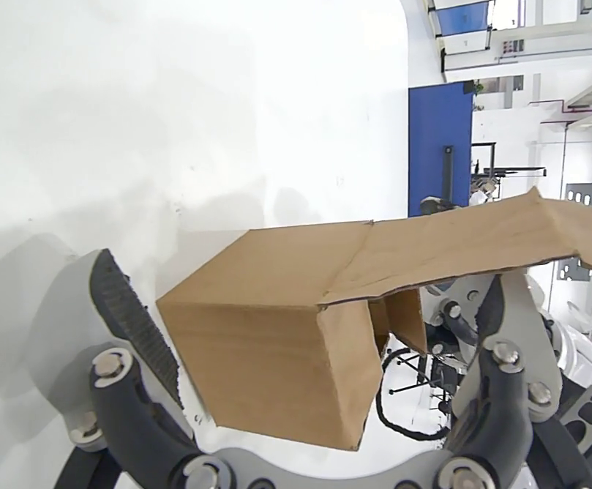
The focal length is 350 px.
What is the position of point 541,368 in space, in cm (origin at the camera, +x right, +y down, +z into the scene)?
(6.3, 3.2, 8.2)

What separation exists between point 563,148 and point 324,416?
7.63 m

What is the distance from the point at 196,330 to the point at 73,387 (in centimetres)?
7.8

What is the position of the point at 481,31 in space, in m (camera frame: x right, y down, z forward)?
(2.742, -3.193, 4.907)

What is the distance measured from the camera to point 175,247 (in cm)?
16.8

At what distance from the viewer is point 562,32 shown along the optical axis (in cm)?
434.6

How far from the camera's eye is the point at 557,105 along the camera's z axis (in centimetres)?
576.9

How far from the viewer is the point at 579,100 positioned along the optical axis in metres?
5.65

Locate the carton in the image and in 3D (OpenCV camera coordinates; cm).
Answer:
(257,332), at (-1.5, 3.5, 14.1)

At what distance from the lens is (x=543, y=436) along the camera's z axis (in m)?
0.07

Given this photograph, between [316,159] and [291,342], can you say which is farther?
[316,159]

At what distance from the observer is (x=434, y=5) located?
460.0 cm

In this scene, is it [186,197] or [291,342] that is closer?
[291,342]

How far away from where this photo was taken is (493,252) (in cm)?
11.0

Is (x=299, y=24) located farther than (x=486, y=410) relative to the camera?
Yes

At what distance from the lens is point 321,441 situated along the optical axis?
0.511ft

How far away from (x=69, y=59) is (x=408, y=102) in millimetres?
734

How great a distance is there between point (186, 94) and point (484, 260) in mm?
150
